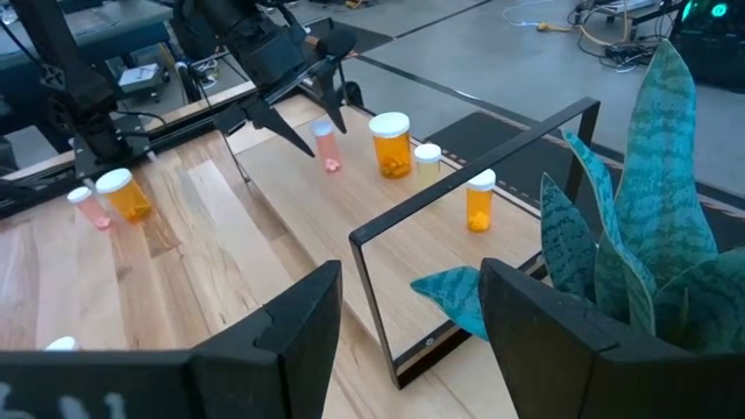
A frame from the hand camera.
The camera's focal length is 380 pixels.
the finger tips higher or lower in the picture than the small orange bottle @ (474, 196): lower
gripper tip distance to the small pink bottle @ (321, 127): 38.5 centimetres
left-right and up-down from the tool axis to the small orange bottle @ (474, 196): 7.8 centimetres to the right / 5.4 centimetres down
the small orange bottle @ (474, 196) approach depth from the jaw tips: 23.5 centimetres
